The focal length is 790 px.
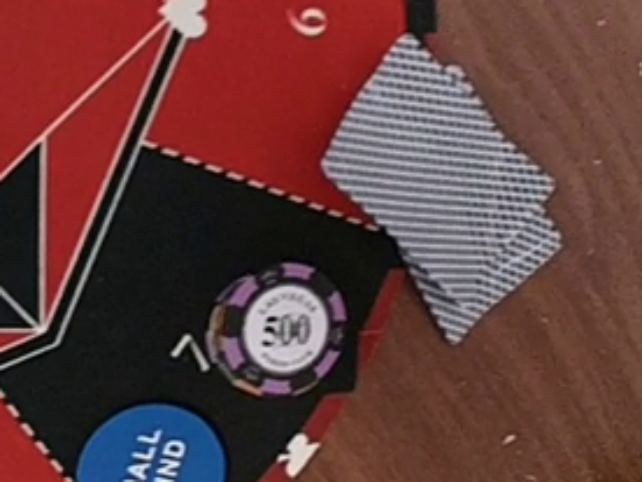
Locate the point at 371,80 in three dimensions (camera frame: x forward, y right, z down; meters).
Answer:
(0.267, 0.018, -0.054)

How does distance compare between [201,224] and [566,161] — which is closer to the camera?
[201,224]

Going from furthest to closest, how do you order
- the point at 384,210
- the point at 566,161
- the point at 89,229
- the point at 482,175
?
the point at 566,161 → the point at 482,175 → the point at 384,210 → the point at 89,229

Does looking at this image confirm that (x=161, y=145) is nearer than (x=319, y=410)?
Yes

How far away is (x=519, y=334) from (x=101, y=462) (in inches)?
6.60

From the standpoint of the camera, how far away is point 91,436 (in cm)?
23.8

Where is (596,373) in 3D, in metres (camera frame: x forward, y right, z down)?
(0.330, 0.121, 0.058)

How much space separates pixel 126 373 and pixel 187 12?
0.117 meters

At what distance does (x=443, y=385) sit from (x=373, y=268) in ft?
0.184

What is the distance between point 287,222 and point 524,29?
0.426ft

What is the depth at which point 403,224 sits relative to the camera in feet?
0.896

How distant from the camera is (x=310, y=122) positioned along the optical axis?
10.44 inches

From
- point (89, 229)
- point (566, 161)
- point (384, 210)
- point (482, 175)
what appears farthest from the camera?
point (566, 161)

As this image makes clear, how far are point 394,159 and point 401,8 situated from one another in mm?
56

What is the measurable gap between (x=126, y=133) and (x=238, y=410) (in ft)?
0.322

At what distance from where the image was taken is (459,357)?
0.298m

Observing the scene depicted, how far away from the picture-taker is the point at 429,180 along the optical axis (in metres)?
0.282

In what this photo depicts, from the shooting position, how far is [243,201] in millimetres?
256

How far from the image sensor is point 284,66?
260mm

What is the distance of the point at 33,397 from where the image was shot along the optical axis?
0.230 m

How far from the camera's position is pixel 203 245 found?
0.251 metres

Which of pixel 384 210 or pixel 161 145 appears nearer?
pixel 161 145

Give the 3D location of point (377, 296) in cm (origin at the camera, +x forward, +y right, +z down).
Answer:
(27.8, 2.0, 1.9)
